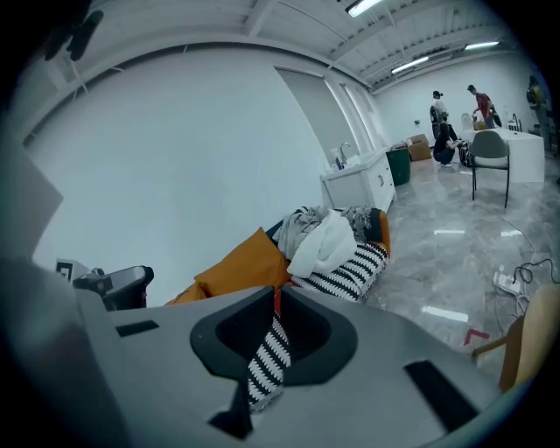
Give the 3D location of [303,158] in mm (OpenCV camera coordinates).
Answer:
(236, -645, 1237)

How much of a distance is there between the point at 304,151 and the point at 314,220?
76.3 centimetres

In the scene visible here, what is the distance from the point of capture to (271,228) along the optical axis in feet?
3.388

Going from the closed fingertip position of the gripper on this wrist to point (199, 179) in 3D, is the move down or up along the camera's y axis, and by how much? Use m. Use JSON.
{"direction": "up", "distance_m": 0.338}

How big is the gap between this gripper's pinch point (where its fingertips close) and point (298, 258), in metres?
0.598

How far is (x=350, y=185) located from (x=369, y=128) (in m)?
2.782

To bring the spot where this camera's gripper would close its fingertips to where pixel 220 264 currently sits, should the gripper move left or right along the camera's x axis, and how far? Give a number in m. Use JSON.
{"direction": "left", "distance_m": 0.353}

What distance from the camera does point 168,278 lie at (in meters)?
0.649

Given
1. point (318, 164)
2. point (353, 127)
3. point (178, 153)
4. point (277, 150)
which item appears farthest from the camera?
point (353, 127)

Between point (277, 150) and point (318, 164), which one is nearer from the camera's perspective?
point (277, 150)

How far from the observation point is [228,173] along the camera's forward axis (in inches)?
34.34

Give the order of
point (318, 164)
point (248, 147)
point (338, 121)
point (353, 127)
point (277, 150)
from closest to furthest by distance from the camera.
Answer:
1. point (248, 147)
2. point (277, 150)
3. point (318, 164)
4. point (338, 121)
5. point (353, 127)

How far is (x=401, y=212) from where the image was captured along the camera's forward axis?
4.315 ft

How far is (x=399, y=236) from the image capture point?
1.047 metres

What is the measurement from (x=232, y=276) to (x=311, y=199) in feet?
3.219

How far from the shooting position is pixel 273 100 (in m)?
1.072

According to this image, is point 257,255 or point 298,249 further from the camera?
point 257,255

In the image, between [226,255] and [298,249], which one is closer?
[298,249]

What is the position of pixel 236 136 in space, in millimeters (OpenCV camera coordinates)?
(-336, -681, 896)

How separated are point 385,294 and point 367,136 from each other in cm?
315.7

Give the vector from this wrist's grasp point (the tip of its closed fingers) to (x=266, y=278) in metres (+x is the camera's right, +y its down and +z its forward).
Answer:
(-0.072, 0.281, 0.647)

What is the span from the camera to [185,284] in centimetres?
70.4

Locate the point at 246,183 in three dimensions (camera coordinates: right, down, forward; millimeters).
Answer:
(-247, -295, 941)

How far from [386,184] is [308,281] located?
146.8 centimetres

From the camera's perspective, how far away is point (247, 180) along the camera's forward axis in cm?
94.3

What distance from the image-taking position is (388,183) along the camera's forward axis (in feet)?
4.455

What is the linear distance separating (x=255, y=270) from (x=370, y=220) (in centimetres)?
76.4
